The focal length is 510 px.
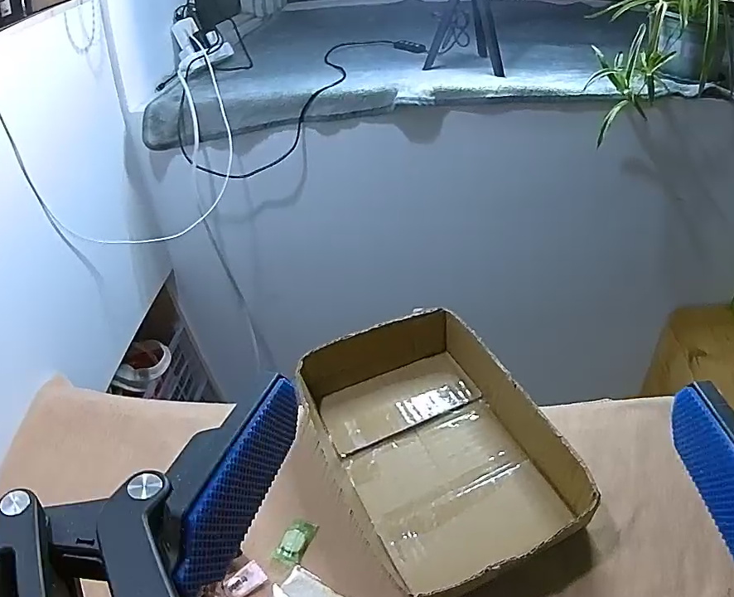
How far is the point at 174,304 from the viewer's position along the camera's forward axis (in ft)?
3.307

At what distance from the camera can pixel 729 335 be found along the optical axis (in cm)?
78.4

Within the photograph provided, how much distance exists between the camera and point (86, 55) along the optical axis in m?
0.621

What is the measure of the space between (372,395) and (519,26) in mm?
832

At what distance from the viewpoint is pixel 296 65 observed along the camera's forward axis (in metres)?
0.803

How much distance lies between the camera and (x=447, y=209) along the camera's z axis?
2.587 feet

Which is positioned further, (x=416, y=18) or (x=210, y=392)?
(x=210, y=392)

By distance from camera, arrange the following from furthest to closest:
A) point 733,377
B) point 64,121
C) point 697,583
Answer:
1. point 733,377
2. point 64,121
3. point 697,583

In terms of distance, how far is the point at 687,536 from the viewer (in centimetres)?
34.2

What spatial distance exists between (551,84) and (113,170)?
69.2 cm

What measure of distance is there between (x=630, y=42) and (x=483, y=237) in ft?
1.656

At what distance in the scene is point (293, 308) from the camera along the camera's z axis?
0.975 metres

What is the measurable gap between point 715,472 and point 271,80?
2.619 feet

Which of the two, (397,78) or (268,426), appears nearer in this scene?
(268,426)

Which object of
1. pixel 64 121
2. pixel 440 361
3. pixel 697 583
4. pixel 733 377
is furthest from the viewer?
pixel 733 377

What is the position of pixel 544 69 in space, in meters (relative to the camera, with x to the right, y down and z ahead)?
(0.260, -0.348, 0.685)

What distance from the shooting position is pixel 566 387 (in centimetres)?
104.2

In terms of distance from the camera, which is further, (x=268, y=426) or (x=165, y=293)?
(x=165, y=293)

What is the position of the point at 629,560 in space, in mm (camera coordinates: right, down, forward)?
(201, 226, 343)

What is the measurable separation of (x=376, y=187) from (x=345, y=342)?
1.164 ft

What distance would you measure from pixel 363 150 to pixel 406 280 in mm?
253

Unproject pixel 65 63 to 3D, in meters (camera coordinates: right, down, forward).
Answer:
(-0.450, -0.305, 0.580)

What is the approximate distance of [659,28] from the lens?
52.1 centimetres
